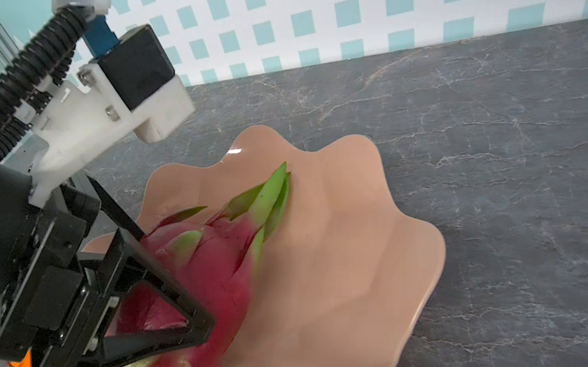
Give the depth of point (x=63, y=20) relative to the camera.
=> Roughly 4.5 inches
How far does point (x=186, y=322) lie from the point of view of this shot?
=> Roughly 7.0 inches
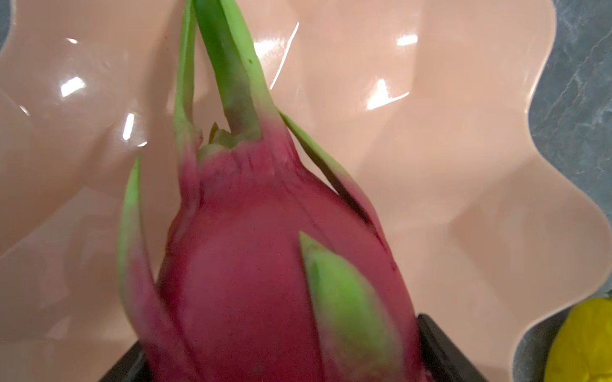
Give the depth of point (x=379, y=163) relative to the camera.
=> Roughly 6.3 inches
How far does point (x=42, y=229) lie from the point of view of this shot?
=> Roughly 4.1 inches
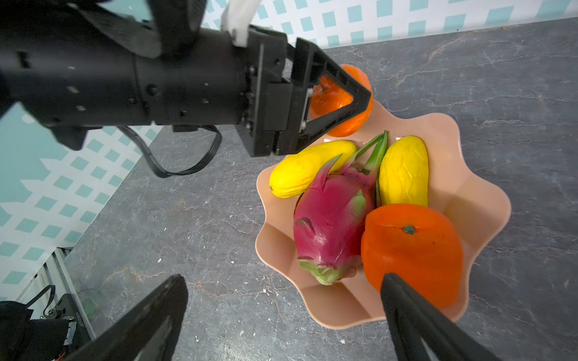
Give the depth of point (x=374, y=143) relative to the camera.
=> Roughly 10.7 inches
How far does point (x=170, y=246) lie from the point of view of this shot?
=> Roughly 15.6 inches
